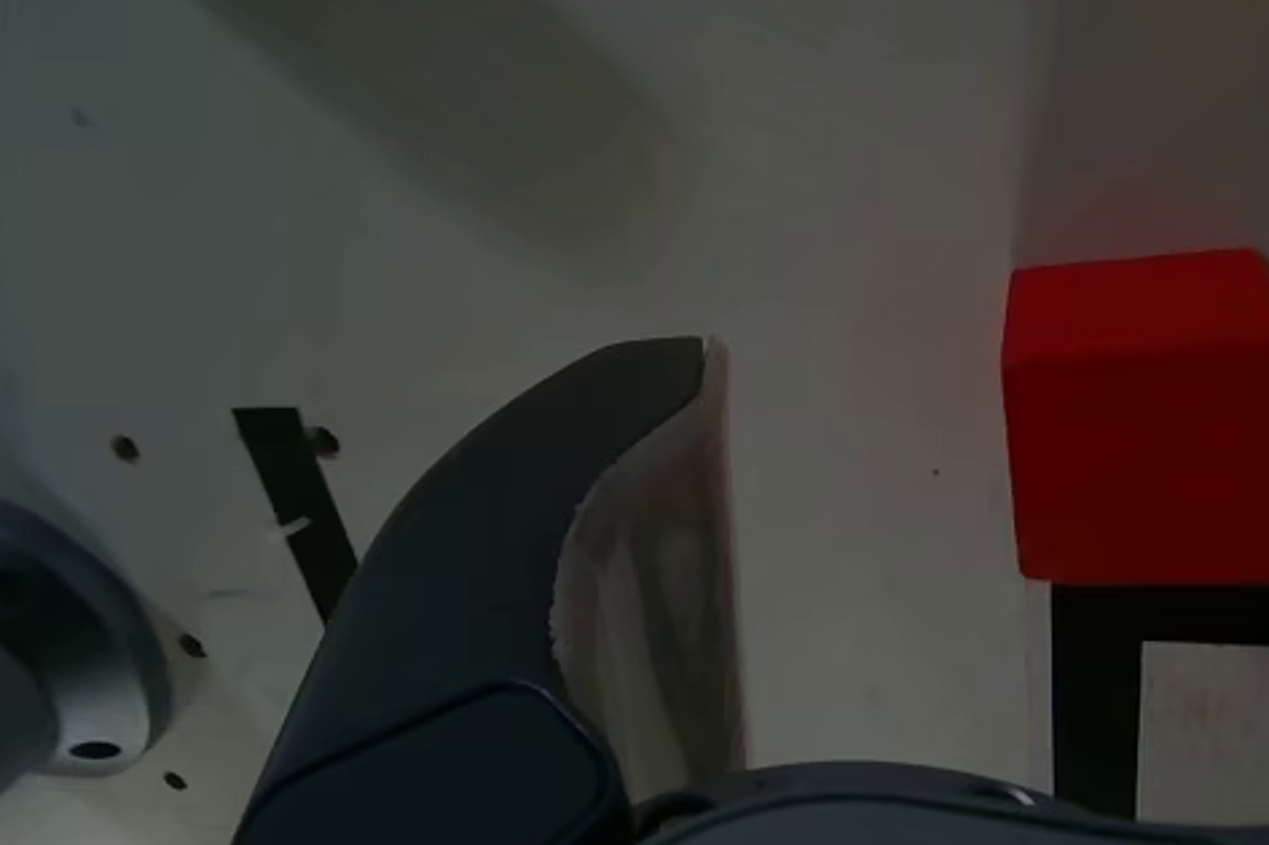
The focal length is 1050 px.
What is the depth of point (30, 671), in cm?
29.9
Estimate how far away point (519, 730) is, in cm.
7.0
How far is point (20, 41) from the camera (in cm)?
22.2
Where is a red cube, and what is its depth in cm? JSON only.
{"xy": [1149, 374], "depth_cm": 14.8}
